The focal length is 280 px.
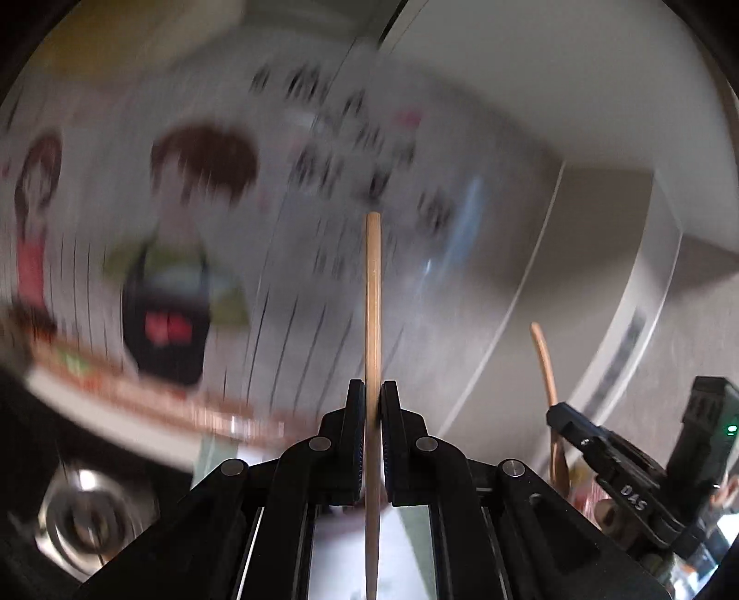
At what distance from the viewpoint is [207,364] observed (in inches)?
15.16

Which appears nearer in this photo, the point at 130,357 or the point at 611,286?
the point at 611,286

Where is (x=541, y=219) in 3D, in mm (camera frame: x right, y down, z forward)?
(295, -160, 410)

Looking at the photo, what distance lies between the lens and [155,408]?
15.12 inches

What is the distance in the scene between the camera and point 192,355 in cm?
37.4

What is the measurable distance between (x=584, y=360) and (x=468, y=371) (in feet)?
0.754

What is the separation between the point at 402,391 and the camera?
1.579 ft

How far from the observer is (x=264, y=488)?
6.5 centimetres

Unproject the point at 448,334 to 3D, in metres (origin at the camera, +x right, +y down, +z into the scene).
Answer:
(0.127, 0.037, 0.455)

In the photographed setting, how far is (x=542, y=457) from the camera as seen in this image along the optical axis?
13.49 inches

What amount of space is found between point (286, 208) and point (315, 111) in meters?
0.133

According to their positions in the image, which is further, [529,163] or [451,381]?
[451,381]

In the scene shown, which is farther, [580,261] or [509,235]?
[509,235]

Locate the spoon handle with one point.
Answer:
[547, 365]

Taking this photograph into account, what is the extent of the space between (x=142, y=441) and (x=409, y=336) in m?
0.513

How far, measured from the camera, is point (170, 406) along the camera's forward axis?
393 mm

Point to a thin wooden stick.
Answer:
[373,296]

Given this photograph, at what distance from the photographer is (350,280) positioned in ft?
1.259

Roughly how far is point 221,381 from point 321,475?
15.90 inches
